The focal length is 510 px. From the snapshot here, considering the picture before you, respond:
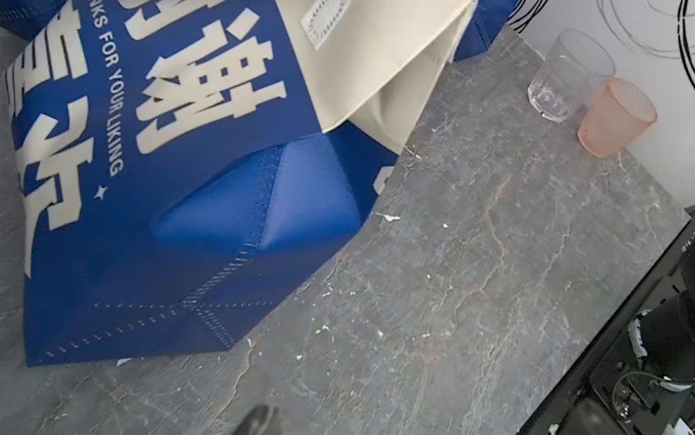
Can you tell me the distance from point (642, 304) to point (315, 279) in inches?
13.37

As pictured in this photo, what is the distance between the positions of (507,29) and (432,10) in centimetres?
63.1

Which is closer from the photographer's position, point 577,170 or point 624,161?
point 577,170

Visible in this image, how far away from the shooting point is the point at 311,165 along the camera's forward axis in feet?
0.729

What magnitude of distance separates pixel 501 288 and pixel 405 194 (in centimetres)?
12.0

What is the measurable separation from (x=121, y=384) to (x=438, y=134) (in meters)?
0.356

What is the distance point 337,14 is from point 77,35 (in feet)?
0.540

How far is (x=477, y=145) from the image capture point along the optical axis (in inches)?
21.87

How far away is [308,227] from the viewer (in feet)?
0.756

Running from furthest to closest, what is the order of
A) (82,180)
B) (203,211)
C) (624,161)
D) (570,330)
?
(624,161) → (570,330) → (82,180) → (203,211)

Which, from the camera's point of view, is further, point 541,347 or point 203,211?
point 541,347

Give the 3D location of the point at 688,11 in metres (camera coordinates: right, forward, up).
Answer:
(0.455, 0.590, 0.254)

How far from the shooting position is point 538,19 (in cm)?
76.3

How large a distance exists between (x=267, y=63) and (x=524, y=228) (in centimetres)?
37.8

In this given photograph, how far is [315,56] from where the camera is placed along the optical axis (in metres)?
0.197

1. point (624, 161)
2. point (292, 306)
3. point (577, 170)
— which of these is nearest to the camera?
point (292, 306)

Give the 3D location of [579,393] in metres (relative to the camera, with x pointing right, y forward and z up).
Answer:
(0.199, 0.431, -0.139)

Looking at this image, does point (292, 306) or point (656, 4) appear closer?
point (292, 306)

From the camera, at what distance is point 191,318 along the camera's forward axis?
0.289 metres

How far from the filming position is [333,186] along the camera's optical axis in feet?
0.748

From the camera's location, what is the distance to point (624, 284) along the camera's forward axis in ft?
1.697

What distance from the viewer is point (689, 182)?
0.670 meters

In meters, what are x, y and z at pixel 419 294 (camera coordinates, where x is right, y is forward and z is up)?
(0.063, 0.431, -0.058)
